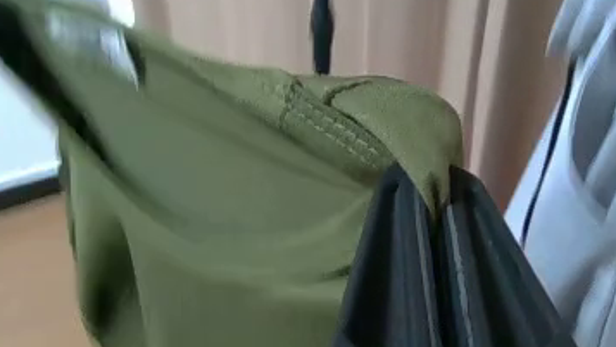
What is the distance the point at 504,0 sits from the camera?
2.189 feet

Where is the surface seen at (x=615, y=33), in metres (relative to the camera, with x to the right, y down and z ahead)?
(0.188, -0.086, 0.323)

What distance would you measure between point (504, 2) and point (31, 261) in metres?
1.50

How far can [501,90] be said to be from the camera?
709 millimetres

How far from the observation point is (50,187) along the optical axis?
198.7 cm

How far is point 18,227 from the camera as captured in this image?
6.002 ft

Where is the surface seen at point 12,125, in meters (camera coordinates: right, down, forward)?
(-0.900, -0.145, 1.870)

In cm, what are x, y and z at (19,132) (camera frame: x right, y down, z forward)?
(-89.0, -12.5, 189.1)

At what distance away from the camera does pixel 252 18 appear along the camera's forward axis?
1080mm

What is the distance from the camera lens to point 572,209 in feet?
0.99

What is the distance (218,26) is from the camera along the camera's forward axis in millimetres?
1215

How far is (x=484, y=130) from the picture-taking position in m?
0.74

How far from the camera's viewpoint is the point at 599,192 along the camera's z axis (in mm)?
307
